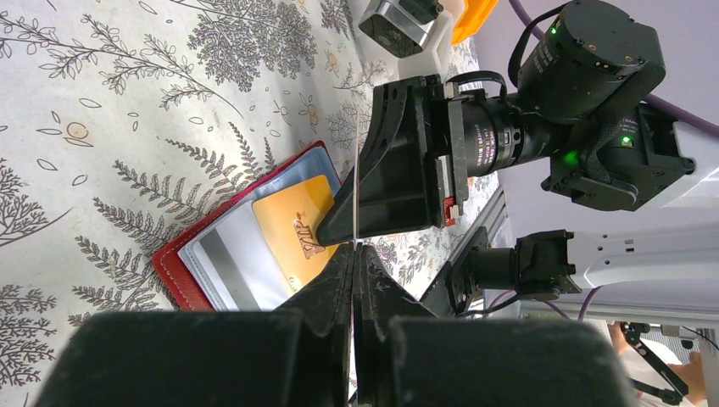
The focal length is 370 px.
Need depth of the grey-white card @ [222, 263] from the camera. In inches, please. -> Estimated at 7.9 inches.
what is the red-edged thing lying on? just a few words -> on the plant-patterned cloth
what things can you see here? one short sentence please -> there's a robot arm with a black gripper, a yellow-orange card, a white card with a grey stripe, a red-edged holder and a cloth with a plant print.
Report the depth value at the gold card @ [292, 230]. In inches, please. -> Looks like 9.5 inches.
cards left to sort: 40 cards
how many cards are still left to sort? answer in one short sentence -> there are 40 cards left to sort.
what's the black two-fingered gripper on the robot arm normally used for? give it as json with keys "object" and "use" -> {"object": "gripper", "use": "grasping and holding things"}
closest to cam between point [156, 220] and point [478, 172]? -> Point [156, 220] is in front.
